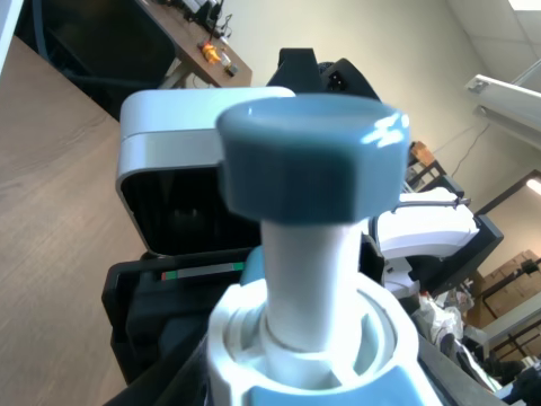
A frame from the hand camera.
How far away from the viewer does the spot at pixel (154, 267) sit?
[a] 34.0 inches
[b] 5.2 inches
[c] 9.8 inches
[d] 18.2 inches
b
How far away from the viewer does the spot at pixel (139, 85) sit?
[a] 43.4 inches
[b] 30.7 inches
a
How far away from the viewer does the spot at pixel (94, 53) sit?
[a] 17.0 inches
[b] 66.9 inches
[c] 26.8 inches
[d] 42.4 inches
d
